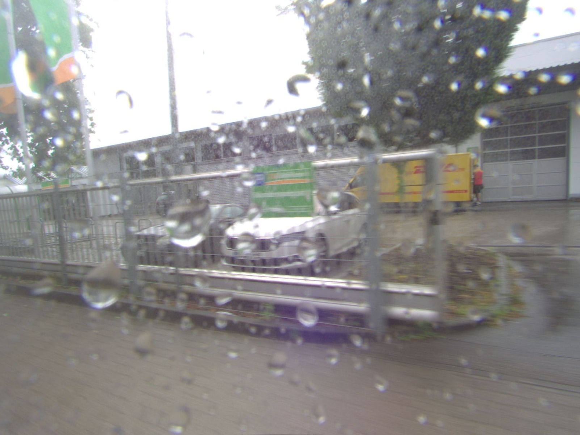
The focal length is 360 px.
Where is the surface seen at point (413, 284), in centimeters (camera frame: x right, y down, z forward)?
(160, 84, 464)

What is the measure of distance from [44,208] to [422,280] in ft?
20.6

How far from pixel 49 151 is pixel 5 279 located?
7274 mm

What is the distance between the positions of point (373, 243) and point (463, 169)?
1514cm

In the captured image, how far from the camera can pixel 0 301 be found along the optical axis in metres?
5.35

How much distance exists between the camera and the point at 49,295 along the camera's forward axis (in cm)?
526

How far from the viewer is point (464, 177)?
53.6 ft

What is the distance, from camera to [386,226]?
3.28 meters

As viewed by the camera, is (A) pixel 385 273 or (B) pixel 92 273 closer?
(A) pixel 385 273

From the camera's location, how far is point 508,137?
66.7 ft

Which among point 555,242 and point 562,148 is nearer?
point 555,242

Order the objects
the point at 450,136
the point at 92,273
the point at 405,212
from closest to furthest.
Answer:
the point at 405,212
the point at 92,273
the point at 450,136

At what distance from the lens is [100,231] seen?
5.80 metres

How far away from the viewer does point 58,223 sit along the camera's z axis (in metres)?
5.74

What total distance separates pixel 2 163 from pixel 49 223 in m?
6.68

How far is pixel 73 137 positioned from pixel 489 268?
13.4 m

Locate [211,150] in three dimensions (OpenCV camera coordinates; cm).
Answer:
(-712, -579, 3206)

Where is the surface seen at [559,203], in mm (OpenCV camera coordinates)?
(14113, -701, 19195)

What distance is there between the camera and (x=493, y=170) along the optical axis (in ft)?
68.3

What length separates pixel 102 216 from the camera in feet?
17.4

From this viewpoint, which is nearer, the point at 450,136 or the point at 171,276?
the point at 171,276

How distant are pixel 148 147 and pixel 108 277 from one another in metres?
31.4

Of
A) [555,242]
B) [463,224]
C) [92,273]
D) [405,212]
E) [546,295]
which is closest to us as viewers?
[405,212]
